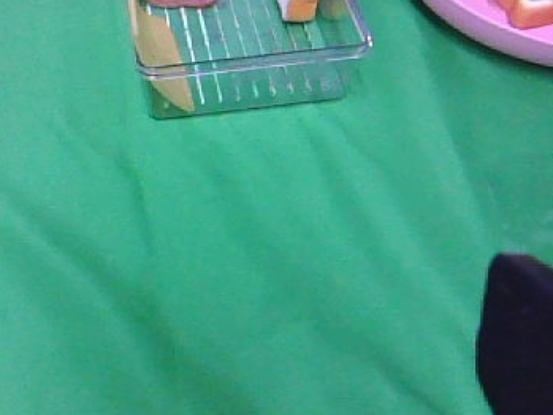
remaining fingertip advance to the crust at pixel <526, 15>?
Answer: about 37.8 centimetres
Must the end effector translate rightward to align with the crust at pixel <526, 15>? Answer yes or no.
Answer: yes
